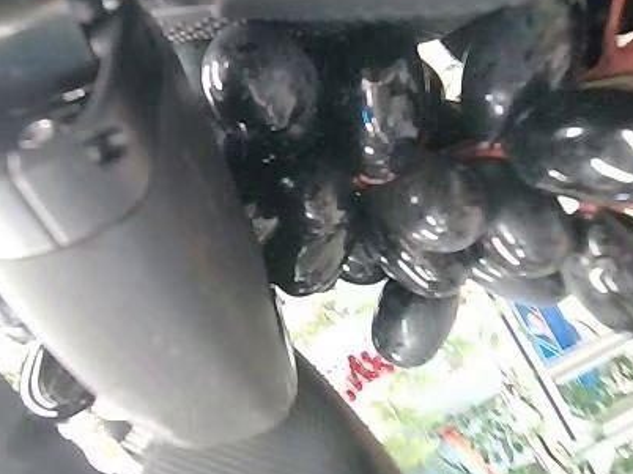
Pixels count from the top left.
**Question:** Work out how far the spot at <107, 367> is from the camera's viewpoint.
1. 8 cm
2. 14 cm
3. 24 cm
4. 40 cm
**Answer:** 1.

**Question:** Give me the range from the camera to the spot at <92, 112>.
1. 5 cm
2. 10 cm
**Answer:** 1.

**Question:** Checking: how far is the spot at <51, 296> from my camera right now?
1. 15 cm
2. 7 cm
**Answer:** 2.

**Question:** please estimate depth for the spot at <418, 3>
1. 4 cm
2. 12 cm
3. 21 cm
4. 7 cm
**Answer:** 4.

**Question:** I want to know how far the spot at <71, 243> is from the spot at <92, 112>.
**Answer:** 2 cm

